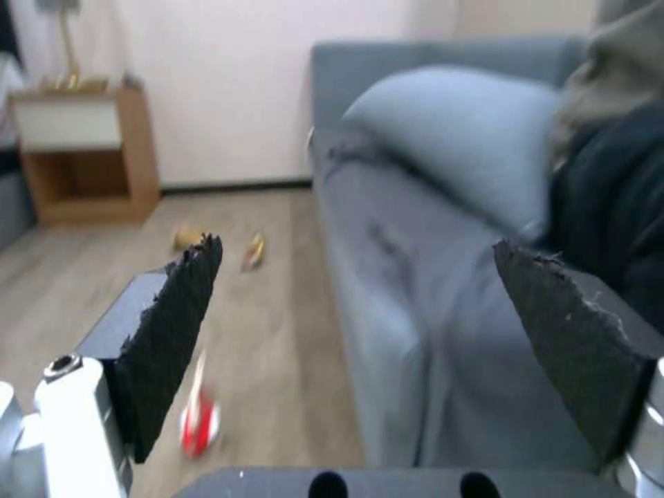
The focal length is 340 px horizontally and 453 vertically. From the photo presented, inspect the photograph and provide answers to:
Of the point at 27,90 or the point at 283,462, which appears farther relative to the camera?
the point at 27,90

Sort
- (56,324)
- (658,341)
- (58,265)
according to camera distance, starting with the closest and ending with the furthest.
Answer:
1. (658,341)
2. (56,324)
3. (58,265)

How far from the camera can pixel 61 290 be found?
1.116 meters

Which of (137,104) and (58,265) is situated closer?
(58,265)

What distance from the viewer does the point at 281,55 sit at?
171.5 centimetres

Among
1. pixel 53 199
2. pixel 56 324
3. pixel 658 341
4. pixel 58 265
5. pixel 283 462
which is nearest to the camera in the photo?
pixel 658 341

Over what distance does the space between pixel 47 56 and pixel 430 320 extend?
2004 millimetres

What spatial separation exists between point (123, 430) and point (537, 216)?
0.717 metres

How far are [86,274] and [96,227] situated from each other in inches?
15.18

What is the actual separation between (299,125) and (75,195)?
114.0 cm

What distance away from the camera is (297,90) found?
1773 mm

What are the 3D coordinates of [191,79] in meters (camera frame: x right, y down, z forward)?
(-0.711, -0.649, 1.695)

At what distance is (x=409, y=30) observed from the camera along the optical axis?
1.746 m

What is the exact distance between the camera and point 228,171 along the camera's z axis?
6.061 ft

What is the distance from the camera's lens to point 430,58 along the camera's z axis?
5.458 feet

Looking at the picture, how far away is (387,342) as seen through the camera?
0.450 m

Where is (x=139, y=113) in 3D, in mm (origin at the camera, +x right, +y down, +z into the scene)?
(-915, -485, 1586)

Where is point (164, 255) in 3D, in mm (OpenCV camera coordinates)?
(-657, 16, 1315)

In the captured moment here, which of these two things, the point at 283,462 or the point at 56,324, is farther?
the point at 56,324

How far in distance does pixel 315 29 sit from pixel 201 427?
1.513 m

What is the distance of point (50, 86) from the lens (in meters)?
1.352

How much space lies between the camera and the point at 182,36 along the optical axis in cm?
163.4

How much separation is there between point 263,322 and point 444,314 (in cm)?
68.0
